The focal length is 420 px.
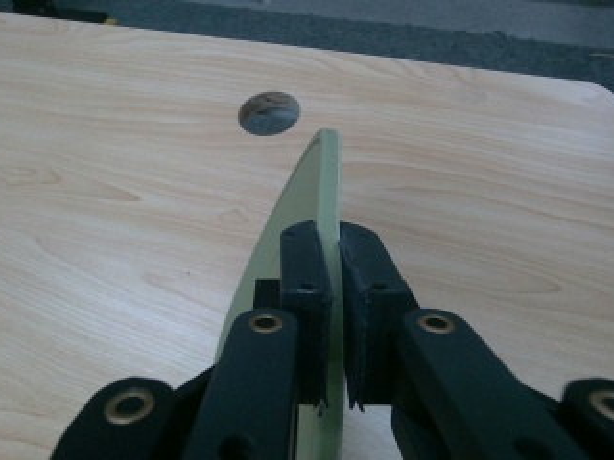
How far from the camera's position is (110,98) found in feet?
1.161

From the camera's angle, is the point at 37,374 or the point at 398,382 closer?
the point at 398,382

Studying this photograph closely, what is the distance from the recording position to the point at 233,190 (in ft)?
0.955

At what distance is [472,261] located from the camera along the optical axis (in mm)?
250

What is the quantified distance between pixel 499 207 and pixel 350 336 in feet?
0.712

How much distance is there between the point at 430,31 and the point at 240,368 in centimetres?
141.0

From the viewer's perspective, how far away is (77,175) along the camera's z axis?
0.311m

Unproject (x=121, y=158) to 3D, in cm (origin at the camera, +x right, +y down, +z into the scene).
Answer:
(-14.4, -5.6, 31.6)

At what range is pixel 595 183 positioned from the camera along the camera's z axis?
10.75 inches

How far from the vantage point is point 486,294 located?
24.0 cm

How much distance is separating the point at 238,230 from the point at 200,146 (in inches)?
3.35

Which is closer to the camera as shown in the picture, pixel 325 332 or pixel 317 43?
pixel 325 332

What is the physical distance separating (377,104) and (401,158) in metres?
0.056

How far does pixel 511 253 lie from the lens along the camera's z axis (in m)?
0.252

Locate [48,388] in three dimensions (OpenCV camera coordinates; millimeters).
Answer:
(-146, 90, 229)

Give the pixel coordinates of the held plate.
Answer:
(298,209)

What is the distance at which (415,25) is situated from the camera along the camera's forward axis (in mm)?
1288

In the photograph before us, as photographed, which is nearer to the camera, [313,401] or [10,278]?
[313,401]
